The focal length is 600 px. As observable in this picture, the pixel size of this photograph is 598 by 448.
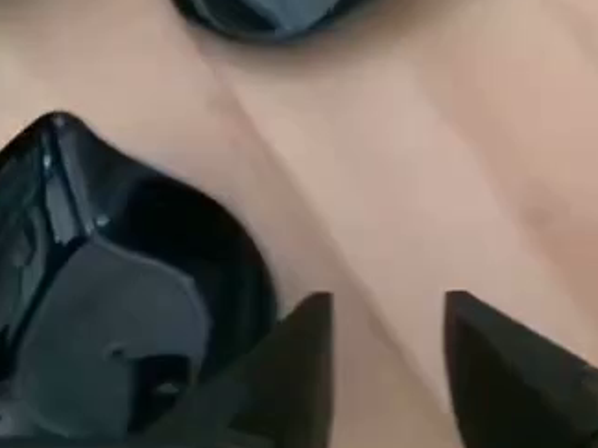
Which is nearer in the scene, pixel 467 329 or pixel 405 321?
pixel 467 329

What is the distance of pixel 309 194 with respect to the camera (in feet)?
0.541

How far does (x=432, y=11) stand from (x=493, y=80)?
0.089 feet

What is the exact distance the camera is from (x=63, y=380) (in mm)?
141

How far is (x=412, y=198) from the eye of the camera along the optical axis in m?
0.164

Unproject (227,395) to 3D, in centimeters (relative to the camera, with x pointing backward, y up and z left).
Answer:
(-6.8, -1.9, 0.8)

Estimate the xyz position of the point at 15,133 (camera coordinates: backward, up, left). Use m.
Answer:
(-0.171, 0.025, 0.078)

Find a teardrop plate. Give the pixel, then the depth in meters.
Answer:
(67, 316), 0.144 meters

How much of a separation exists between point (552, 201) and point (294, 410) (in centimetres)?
12.3

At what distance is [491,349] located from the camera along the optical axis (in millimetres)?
76

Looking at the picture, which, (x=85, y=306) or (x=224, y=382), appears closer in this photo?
(x=224, y=382)

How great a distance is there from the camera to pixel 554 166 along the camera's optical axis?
0.165 metres

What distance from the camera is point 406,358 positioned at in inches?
6.16

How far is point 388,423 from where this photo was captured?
6.05 inches

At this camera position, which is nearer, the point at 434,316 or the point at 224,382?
the point at 224,382

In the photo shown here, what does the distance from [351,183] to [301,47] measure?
1.69 inches

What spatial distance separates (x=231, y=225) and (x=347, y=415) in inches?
2.29

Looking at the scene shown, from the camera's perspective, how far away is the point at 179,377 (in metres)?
0.143
